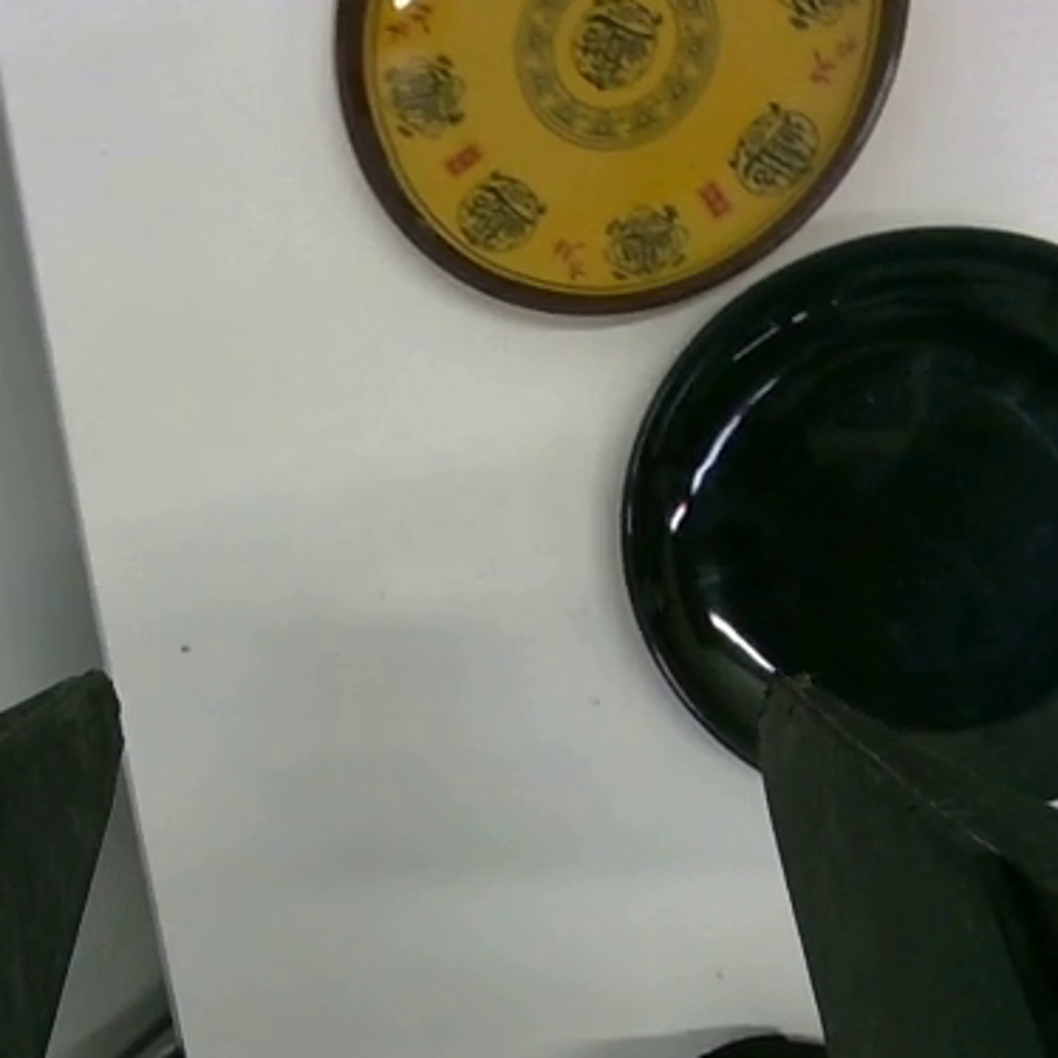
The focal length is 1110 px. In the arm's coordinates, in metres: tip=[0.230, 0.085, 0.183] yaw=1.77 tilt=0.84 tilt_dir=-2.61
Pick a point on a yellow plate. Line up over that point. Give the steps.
Yellow plate: pixel (609, 89)
Spot straight below the gripper: (663, 583)
Gap right in the image ≈ -0.015 m
Gap up in the image ≈ 0.134 m
Image right, in the arm's axes = (cos(yaw), sin(yaw)) = (cos(1.77), sin(1.77)) = (-0.198, 0.980)
Image up, in the arm's axes = (-sin(yaw), cos(yaw)) = (-0.980, -0.198)
Move = gap right * image right + gap up * image up = -0.015 * (-0.198, 0.980) + 0.134 * (-0.980, -0.198) = (-0.128, -0.041) m
Target = tip + move = (0.230, 0.085) + (-0.128, -0.041) = (0.102, 0.044) m
Length of the move = sqrt((-0.128)^2 + (-0.041)^2) = 0.134 m
Lined up to begin with (within 0.02 m)? 0.134 >= 0.02, so no
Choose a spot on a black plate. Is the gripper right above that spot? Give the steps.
Black plate: pixel (943, 479)
Spot straight below the gripper: (663, 583)
Gap right in the image ≈ 0.071 m
Gap up in the image ≈ 0.028 m
Image right, in the arm's axes = (cos(yaw), sin(yaw)) = (cos(1.77), sin(1.77)) = (-0.198, 0.980)
Image up, in the arm's axes = (-sin(yaw), cos(yaw)) = (-0.980, -0.198)
Move = gap right * image right + gap up * image up = 0.071 * (-0.198, 0.980) + 0.028 * (-0.980, -0.198) = (-0.041, 0.064) m
Target = tip + move = (0.230, 0.085) + (-0.041, 0.064) = (0.189, 0.149) m
Length of the move = sqrt((-0.041)^2 + 0.064^2) = 0.076 m
Lined up (within 0.02 m)? 0.076 >= 0.02, so no
